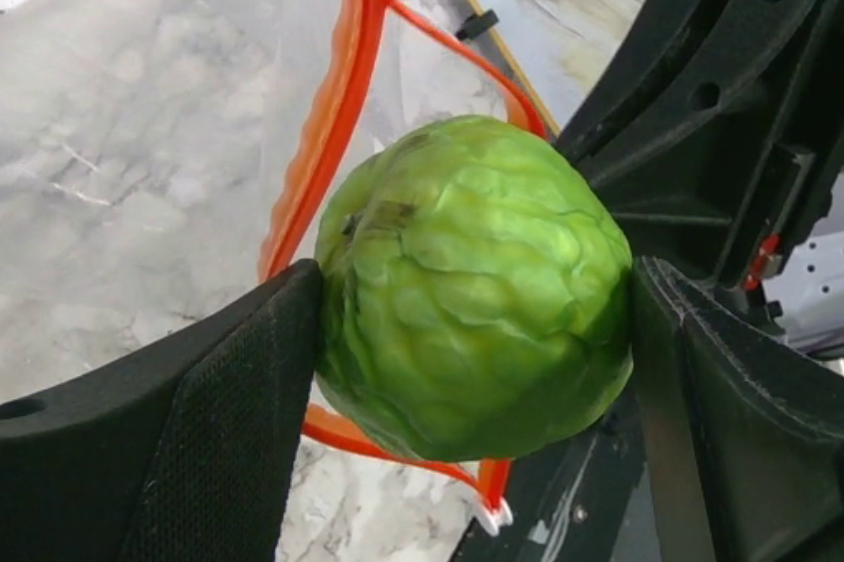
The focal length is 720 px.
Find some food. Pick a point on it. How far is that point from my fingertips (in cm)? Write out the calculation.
Where the fingertips would meet: at (475, 274), depth ≈ 14.9 cm
Food: at (471, 254), depth ≈ 12.0 cm
Forward = object depth − fingertip depth = 12.0 − 14.9 = -2.9 cm
Right of the fingertips ≈ 0.1 cm
Down from the fingertips ≈ -0.7 cm
Distance = √(forward² + right² + down²) = √((-2.9)² + 0.1² + (-0.7)²) = 3.0 cm
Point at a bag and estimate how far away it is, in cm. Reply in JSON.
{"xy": [72, 166], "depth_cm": 33.7}
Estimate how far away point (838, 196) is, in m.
0.837
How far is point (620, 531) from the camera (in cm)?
55.2
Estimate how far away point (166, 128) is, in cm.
38.2
